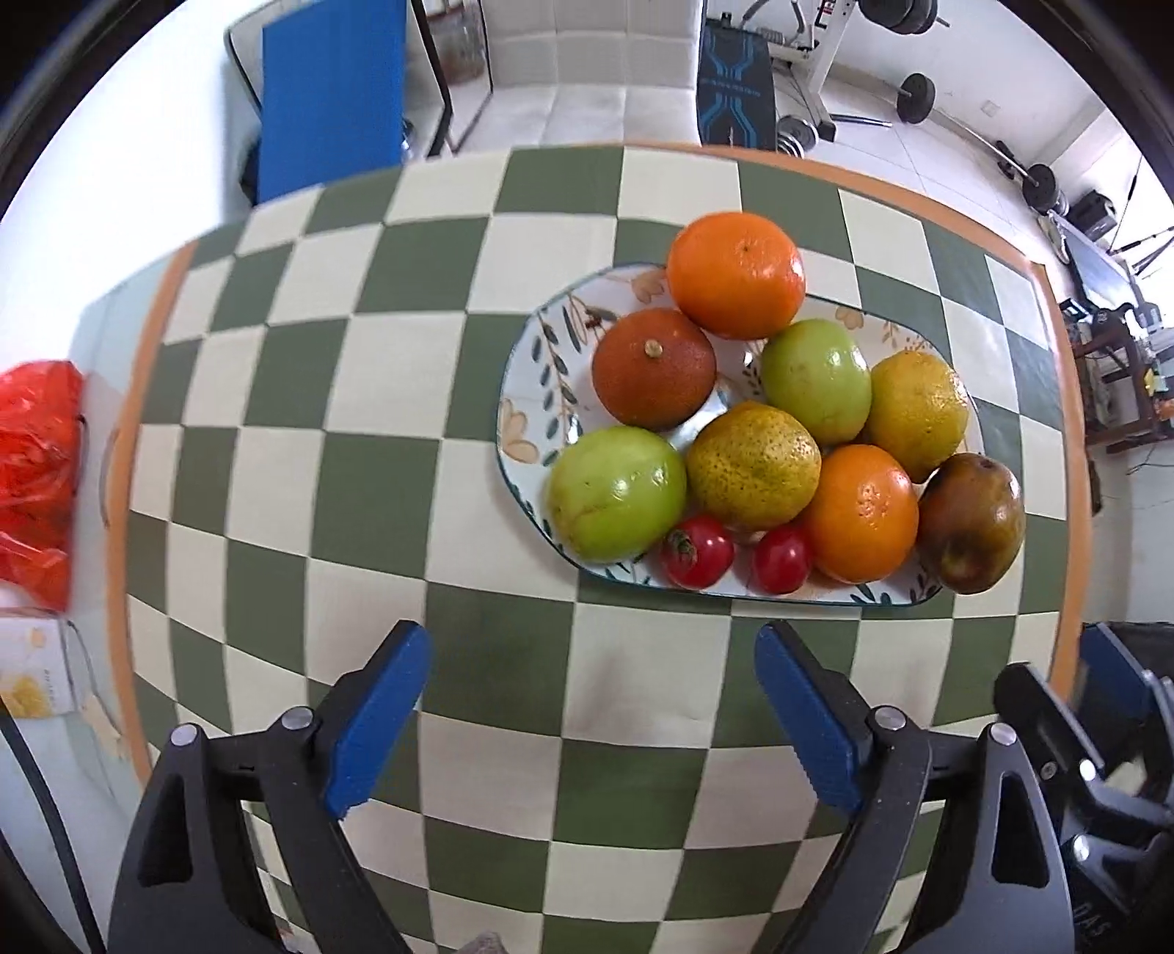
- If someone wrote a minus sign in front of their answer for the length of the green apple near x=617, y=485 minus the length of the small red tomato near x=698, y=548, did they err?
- Yes.
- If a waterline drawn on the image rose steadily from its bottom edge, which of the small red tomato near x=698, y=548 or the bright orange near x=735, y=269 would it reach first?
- The small red tomato.
